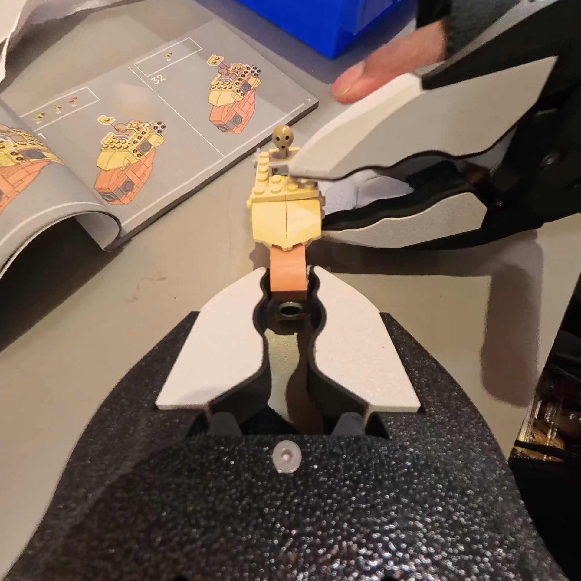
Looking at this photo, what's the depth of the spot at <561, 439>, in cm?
Close to 15.2 cm.
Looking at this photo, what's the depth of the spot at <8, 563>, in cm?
Close to 10.9 cm.
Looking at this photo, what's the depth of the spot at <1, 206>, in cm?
Close to 11.3 cm.
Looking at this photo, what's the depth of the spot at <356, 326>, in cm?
Close to 8.7 cm.
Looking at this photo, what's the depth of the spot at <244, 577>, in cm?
Close to 3.6 cm.
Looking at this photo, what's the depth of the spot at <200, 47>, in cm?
Close to 20.6 cm.
